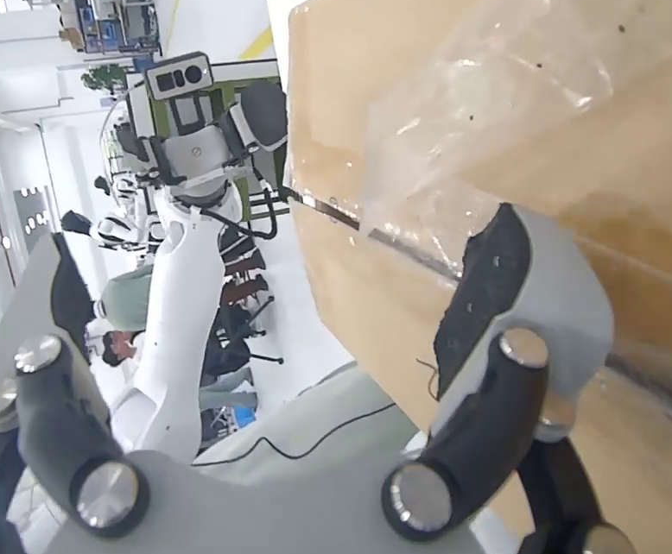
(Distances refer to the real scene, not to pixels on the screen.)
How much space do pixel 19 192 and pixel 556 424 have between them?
8.034m

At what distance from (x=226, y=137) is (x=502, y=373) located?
1.089 ft

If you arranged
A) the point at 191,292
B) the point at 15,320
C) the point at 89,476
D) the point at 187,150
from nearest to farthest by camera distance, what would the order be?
the point at 89,476 < the point at 15,320 < the point at 187,150 < the point at 191,292

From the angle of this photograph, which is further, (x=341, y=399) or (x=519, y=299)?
(x=341, y=399)

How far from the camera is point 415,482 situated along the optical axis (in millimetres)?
61

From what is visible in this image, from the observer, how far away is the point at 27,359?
6.9 cm

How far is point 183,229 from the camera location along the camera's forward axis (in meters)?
0.448

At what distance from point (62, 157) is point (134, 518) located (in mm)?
7487

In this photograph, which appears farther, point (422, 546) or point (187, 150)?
point (187, 150)

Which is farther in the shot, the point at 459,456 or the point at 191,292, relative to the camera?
the point at 191,292

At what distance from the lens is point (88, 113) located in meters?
5.738

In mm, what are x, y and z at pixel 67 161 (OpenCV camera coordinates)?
(-4308, -1786, 5875)

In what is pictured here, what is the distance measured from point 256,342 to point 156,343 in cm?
363.9

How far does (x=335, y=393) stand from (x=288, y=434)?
141 mm

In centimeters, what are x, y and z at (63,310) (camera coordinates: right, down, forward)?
(-6.2, 0.8, 8.7)

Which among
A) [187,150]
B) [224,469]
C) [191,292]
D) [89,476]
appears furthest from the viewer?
[224,469]

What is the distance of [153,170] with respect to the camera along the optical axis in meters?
0.308

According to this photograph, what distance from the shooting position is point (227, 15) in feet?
8.558

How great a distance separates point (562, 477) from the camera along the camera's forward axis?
0.081 meters

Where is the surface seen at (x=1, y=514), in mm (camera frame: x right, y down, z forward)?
(-54, 40, 64)

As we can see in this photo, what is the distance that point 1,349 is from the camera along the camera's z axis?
0.243 ft

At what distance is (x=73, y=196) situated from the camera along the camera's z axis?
603.2 cm
